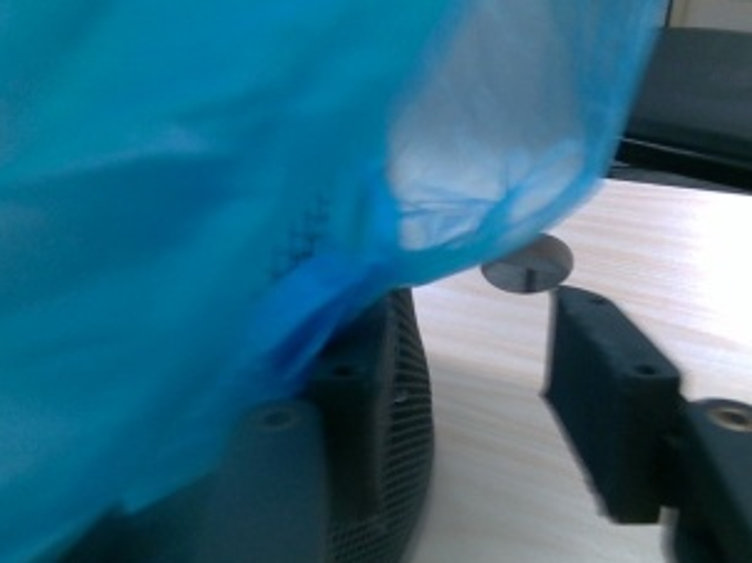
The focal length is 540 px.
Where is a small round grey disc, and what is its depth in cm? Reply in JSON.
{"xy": [532, 264], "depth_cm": 29.3}
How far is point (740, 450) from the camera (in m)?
0.062
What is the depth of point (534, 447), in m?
0.216
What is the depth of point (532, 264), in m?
0.293
